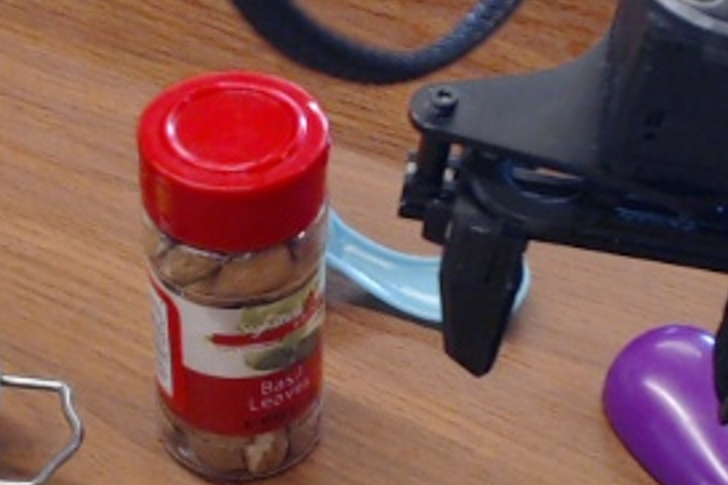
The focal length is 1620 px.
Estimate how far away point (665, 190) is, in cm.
30.1
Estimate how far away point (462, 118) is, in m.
0.310
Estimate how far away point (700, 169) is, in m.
0.297
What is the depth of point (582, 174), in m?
0.305
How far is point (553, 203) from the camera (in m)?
0.322
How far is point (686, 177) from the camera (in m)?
0.299
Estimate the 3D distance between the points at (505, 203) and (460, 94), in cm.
2.3
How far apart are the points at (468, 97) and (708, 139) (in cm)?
4.7
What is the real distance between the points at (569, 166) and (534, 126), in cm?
1.1
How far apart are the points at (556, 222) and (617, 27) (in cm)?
4.0
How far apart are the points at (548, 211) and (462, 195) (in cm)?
1.8
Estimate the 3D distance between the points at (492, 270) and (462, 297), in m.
0.011
